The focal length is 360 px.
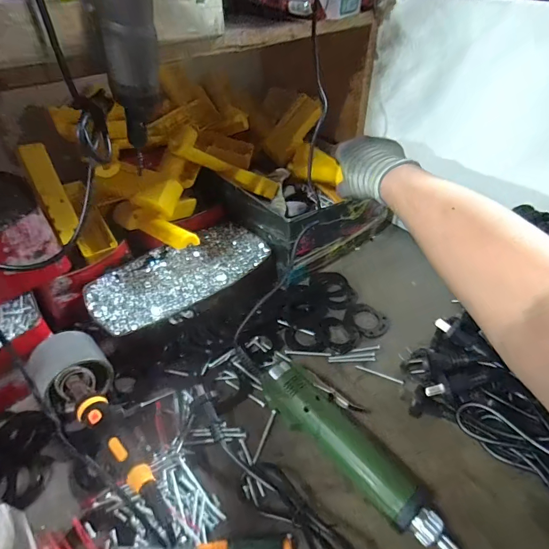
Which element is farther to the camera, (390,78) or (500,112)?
(390,78)

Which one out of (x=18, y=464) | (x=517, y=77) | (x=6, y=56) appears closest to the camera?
(x=6, y=56)

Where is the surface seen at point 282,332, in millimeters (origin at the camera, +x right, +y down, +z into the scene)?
(11, 77, 469)

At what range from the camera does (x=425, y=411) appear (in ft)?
1.258

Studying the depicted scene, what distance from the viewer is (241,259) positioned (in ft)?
1.637

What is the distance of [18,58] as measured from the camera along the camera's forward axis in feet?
0.868

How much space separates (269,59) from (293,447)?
2.118ft

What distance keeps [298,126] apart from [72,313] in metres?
0.428

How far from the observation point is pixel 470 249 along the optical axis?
0.966ft

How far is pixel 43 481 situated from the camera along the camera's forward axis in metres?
0.338

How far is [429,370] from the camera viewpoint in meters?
0.379

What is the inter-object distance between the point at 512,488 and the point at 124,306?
0.446 meters

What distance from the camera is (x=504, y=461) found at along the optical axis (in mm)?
347

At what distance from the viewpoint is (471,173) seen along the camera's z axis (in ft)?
1.621

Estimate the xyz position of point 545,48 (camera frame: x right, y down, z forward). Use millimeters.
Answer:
(295, -247, 391)

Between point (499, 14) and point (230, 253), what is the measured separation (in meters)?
0.421

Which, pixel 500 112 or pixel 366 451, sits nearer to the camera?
pixel 366 451

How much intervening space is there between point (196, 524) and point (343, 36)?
620 millimetres

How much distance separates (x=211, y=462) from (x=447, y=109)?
1.727 feet

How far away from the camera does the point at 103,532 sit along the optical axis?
30.7 centimetres

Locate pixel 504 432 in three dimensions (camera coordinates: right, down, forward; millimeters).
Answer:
(223, 153, 347)

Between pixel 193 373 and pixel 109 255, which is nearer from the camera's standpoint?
pixel 193 373

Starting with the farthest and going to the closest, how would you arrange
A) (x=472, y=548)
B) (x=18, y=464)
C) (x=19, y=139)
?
(x=19, y=139) > (x=18, y=464) > (x=472, y=548)
